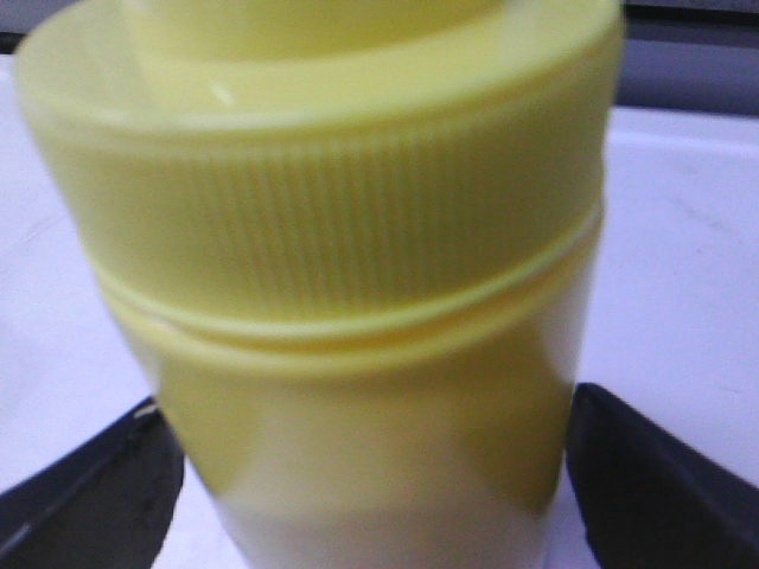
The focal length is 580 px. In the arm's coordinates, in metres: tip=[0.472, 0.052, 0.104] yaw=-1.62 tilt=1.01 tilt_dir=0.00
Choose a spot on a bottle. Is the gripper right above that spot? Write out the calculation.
Bottle: at (336, 202)
Spot straight below the gripper: (402, 484)
Error right in the image: about -0.015 m
Error up in the image: about 0.074 m
Image right, in the arm's axes = (cos(yaw), sin(yaw)) = (cos(-1.62), sin(-1.62)) = (-0.049, -0.999)
Image up, in the arm's axes = (-sin(yaw), cos(yaw)) = (0.999, -0.049)
Move = error right * image right + error up * image up = -0.015 * (-0.049, -0.999) + 0.074 * (0.999, -0.049) = (0.075, 0.011) m
New position = tip + move = (0.472, 0.052) + (0.075, 0.011) = (0.547, 0.063) m
Length of the move = sqrt(0.075^2 + 0.011^2) = 0.076 m
Lined up (within 0.02 m)? 0.076 >= 0.02, so no
